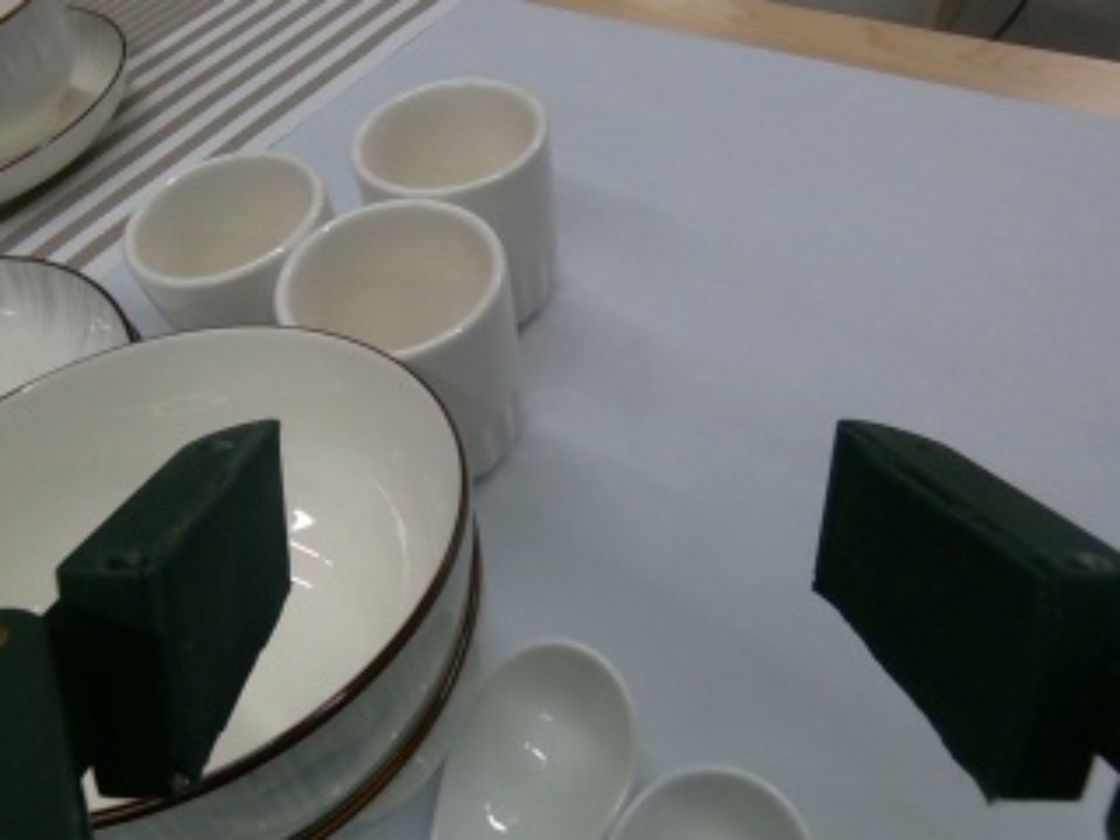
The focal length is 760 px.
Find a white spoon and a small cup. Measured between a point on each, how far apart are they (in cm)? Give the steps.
White spoon: pixel (701, 803), depth ≈ 16.5 cm
Small cup: pixel (393, 285), depth ≈ 24.1 cm
Difference across the image ≈ 14.8 cm
Depth difference = 24.1 - 16.5 = 7.6 cm
Distance = sqrt(difference across the image^2 + depth difference^2) = sqrt(14.8^2 + 7.6^2) = 16.6 cm
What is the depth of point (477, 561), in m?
0.157
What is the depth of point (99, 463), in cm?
17.7
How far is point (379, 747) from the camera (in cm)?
12.7
